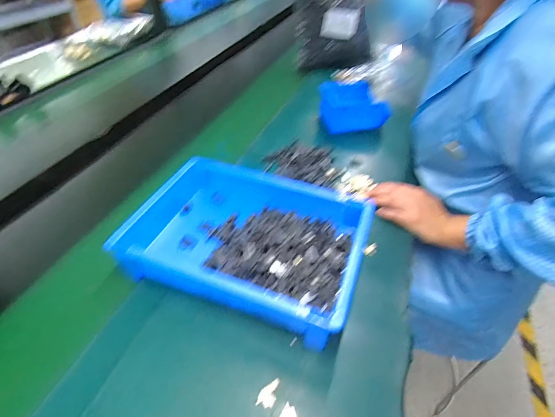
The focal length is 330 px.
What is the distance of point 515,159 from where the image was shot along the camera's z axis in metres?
0.45

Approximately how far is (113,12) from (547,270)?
1843 millimetres

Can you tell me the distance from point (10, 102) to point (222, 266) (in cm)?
81.4

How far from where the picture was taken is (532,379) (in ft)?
3.40

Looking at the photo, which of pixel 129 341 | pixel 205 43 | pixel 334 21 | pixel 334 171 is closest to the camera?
pixel 129 341

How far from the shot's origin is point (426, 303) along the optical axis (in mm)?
632

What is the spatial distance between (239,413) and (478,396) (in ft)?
3.26

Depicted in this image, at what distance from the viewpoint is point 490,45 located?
45.0cm

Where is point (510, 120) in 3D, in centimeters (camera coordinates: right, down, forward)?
(30.7, -11.6, 43.3)

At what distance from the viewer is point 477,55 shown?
0.47 meters

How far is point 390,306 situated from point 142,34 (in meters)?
1.28

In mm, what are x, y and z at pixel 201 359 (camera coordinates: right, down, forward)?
(-85, 169, 365)

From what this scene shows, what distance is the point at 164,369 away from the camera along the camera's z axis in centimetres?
35.4

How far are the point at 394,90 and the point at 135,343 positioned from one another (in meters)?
0.87

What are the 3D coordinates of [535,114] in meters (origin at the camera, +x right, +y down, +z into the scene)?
(0.317, -0.115, 0.404)

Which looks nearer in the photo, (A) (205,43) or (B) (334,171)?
(B) (334,171)

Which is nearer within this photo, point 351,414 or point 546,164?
point 351,414

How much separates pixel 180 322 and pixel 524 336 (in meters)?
1.24

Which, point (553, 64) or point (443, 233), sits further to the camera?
point (443, 233)

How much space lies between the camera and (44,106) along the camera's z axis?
2.897 feet

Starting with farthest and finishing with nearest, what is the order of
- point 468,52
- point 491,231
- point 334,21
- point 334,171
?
point 334,21
point 334,171
point 468,52
point 491,231

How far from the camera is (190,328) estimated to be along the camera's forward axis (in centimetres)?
38.5

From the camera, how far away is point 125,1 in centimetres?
148.5
